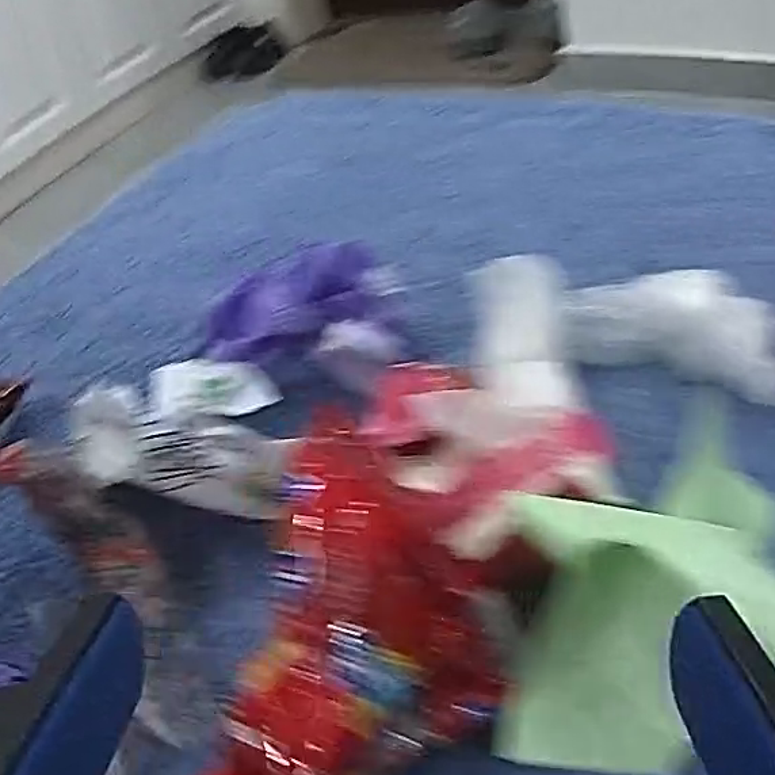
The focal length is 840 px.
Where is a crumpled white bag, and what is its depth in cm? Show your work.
Pixel: (679, 321)
Edge pixels: (675, 373), (699, 269)
Size in the image = sqrt((699 - 675)^2 + (373 - 269)^2) = 107 px
Real size: about 3.5 cm
Depth = focal length * real size / size in the image = 840 * 3.5 / 107 = 27.5 cm
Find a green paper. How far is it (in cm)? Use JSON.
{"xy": [625, 640], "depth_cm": 17.7}
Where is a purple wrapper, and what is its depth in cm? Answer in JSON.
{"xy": [286, 301], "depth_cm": 27.4}
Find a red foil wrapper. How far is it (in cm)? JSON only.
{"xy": [367, 640], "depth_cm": 15.6}
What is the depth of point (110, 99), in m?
1.99
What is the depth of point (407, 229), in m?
0.38
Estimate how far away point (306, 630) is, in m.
0.15
